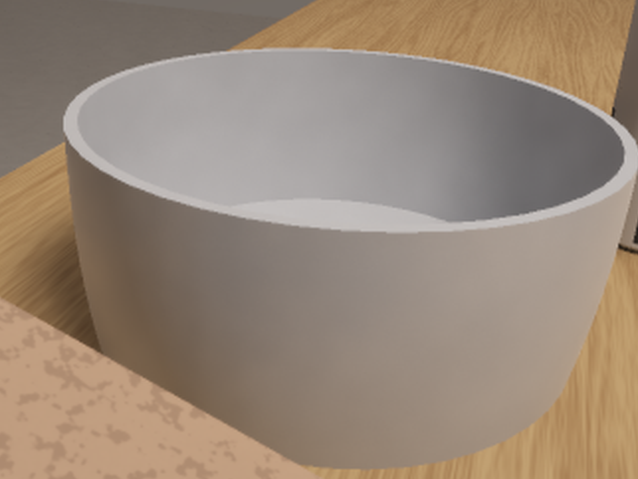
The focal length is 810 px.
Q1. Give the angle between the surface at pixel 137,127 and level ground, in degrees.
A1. 88

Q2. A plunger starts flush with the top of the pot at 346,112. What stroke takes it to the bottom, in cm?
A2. 7.4

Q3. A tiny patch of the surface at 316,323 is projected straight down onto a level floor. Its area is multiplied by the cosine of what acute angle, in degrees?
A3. 87

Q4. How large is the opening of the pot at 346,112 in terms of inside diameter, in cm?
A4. 19.0

